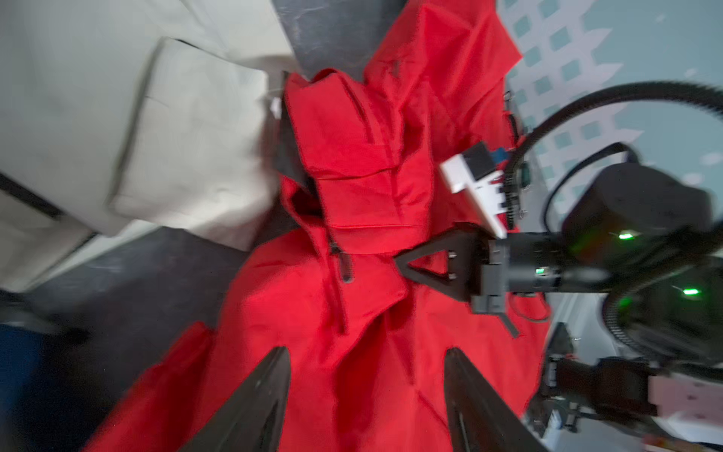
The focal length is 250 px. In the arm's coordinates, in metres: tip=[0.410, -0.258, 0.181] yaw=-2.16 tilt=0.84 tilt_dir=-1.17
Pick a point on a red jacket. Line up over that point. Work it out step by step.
Red jacket: at (367, 333)
Spot straight below the gripper: (292, 322)
Offset right in the image ~ 0.078 m
Offset up in the image ~ -0.019 m
Image right, in the arm's axes = (cos(yaw), sin(yaw)) = (cos(-2.16), sin(-2.16)) = (-0.556, -0.831)
Image up, in the arm's axes = (-sin(yaw), cos(yaw)) = (0.831, -0.556)
Move = offset right * image right + offset up * image up = 0.078 * (-0.556, -0.831) + (-0.019) * (0.831, -0.556) = (-0.059, -0.054) m
Goal = tip + move = (0.410, -0.258) + (-0.059, -0.054) = (0.351, -0.312) m
Distance to move = sqrt((-0.059)**2 + (-0.054)**2) = 0.080 m
Lined up to begin with (within 0.02 m)? 0.080 >= 0.02, so no
